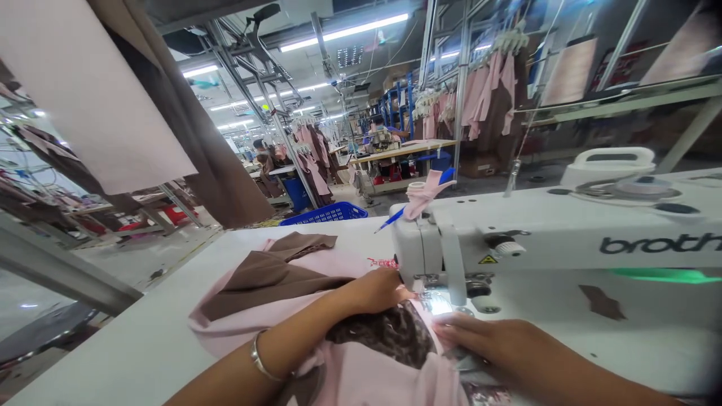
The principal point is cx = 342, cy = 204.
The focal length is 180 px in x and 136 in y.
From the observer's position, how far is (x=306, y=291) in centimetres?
27.8

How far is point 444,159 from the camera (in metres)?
1.924

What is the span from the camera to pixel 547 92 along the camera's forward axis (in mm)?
299

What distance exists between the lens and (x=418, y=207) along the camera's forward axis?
0.532 ft

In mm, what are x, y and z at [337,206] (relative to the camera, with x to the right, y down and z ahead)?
(-48, 27, 1733)

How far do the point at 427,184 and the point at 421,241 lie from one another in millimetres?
66

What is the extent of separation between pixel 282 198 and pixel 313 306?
2592mm

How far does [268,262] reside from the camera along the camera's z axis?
0.327 metres

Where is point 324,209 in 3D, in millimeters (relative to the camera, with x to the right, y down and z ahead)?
(-169, 74, 1710)

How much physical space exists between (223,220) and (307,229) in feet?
0.743

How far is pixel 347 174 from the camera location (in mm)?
3003

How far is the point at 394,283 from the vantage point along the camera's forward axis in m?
0.263

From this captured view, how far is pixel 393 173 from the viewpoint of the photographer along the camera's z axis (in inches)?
81.77

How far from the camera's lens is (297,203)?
7.450 feet

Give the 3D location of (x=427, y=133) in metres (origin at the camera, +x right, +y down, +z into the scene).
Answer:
(1.023, -1.127, 2.129)

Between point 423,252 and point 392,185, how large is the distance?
2.331m

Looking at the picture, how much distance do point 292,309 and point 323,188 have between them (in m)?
2.117
